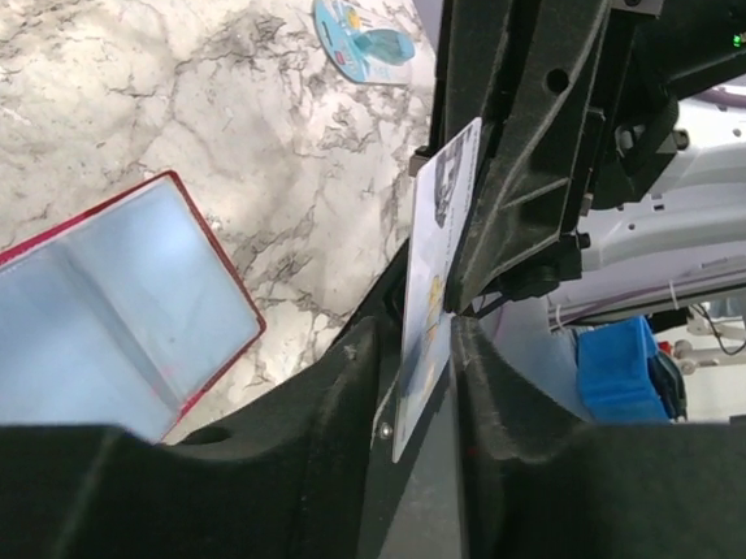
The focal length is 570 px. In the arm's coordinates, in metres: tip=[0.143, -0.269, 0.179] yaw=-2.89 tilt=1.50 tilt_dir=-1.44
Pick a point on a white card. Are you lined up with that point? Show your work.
White card: pixel (423, 360)
Going straight down, the gripper lands at: (414, 328)
Offset right in the picture ≈ 0.006 m
Offset up in the picture ≈ -0.008 m
Picture right, in the arm's axes = (cos(yaw), sin(yaw)) = (cos(-2.89), sin(-2.89)) = (-0.969, -0.249)
Picture up, in the arm's axes = (-sin(yaw), cos(yaw)) = (0.249, -0.969)
Move = offset right * picture right + offset up * picture up = 0.006 * (-0.969, -0.249) + (-0.008) * (0.249, -0.969) = (-0.008, 0.006) m
Goal = tip + move = (0.143, -0.269) + (-0.008, 0.006) = (0.135, -0.263) m
Length of the move = sqrt((-0.008)^2 + 0.006^2) = 0.010 m
Lined up (within 0.02 m)? 0.010 < 0.02, so yes
